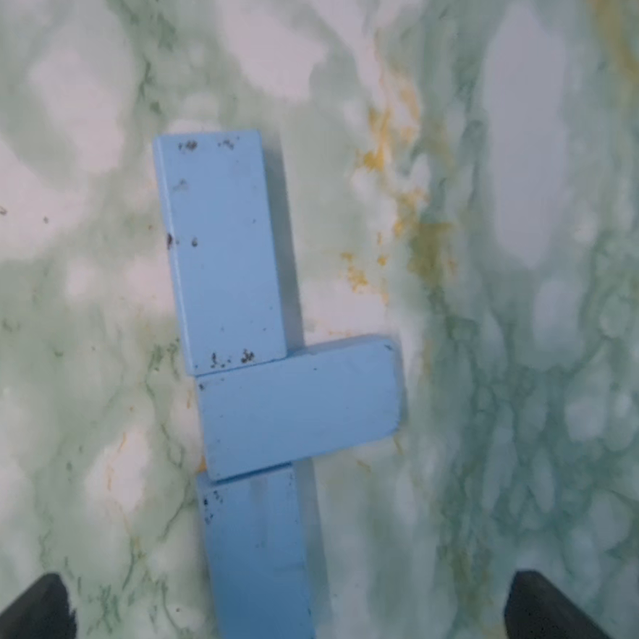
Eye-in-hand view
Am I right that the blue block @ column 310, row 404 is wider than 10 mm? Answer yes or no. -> yes
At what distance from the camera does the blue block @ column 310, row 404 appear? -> The blue block @ column 310, row 404 is at a depth of 14 cm.
